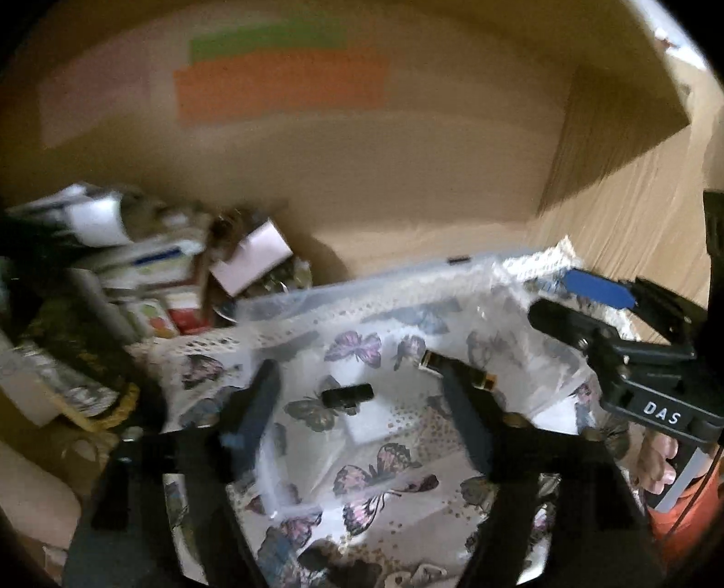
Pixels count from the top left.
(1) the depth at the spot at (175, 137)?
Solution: The depth is 19.1 centimeters.
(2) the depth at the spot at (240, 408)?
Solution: The depth is 8.8 centimeters.
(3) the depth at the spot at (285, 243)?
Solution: The depth is 23.9 centimeters.
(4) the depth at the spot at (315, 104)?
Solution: The depth is 22.2 centimeters.
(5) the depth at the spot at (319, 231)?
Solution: The depth is 32.4 centimeters.
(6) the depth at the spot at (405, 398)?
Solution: The depth is 23.6 centimeters.
